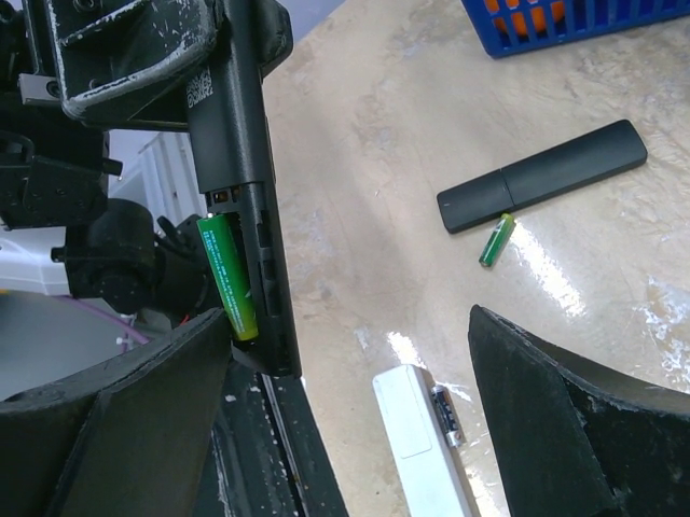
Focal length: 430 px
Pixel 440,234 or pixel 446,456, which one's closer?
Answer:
Going with pixel 446,456.
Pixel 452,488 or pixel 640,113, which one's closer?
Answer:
Going with pixel 452,488.
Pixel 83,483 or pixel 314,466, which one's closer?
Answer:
Going with pixel 83,483.
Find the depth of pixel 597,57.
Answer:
Its depth is about 347 millimeters.
